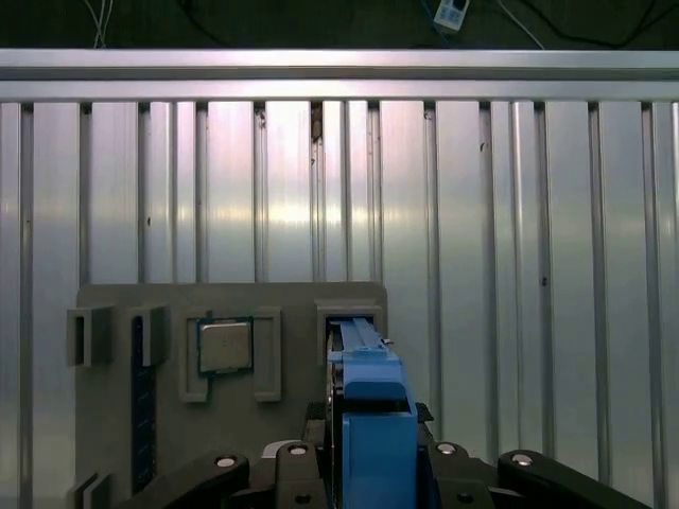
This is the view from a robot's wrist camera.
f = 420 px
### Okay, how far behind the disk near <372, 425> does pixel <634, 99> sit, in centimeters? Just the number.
18.4

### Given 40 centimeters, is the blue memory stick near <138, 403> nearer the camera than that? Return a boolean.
True

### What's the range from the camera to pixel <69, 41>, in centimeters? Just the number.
113.3

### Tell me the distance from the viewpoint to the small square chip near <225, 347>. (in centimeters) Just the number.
27.1

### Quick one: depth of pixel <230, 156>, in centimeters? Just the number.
29.3

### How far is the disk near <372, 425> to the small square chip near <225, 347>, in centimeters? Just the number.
17.3

